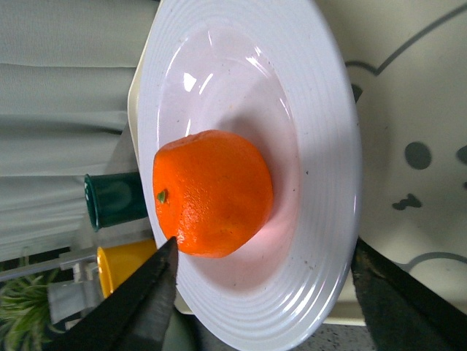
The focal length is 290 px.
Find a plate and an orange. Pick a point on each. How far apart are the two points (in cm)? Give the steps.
Plate: pixel (250, 69), depth ≈ 17.0 cm
Orange: pixel (213, 186), depth ≈ 14.1 cm
Gap across the image ≈ 7.0 cm
Depth gap = 17.0 - 14.1 = 2.9 cm
Distance = √(gap across the image² + depth gap²) = √(7.0² + 2.9²) = 7.6 cm
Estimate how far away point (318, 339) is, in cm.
16.0
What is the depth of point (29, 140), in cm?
42.3
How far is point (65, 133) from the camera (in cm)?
43.4
